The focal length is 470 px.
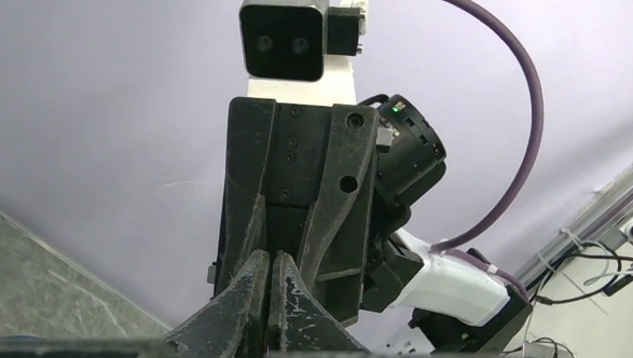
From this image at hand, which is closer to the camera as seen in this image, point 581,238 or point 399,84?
point 399,84

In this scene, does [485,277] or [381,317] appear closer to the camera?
[485,277]

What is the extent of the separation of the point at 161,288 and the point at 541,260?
2.127 feet

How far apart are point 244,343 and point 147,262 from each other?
30.10 inches

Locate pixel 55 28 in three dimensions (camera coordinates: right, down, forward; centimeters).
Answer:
(-38.6, -22.2, 67.7)

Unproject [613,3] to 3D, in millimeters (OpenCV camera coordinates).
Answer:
(423, -249, 696)

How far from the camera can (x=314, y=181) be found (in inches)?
8.57

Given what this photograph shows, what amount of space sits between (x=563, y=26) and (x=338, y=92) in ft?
1.966

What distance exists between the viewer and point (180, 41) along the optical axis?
689 millimetres

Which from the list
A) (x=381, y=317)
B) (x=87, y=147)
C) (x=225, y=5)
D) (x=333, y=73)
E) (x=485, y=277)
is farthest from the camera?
(x=381, y=317)

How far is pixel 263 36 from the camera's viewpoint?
0.234 metres

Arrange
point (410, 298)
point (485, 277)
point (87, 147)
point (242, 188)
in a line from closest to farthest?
1. point (242, 188)
2. point (410, 298)
3. point (485, 277)
4. point (87, 147)

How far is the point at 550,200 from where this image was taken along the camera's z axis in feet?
2.537

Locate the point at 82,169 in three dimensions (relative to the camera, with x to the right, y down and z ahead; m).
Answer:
(-0.378, -0.015, 0.733)

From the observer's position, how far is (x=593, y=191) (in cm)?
77.1

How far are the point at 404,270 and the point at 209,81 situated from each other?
46.3 centimetres

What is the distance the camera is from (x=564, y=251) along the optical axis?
76.7 centimetres

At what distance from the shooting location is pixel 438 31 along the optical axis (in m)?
0.695

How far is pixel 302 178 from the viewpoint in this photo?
0.219 meters

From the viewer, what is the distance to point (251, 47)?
23.9cm

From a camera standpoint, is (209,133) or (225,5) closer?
(225,5)

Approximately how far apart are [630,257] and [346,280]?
2.316 ft
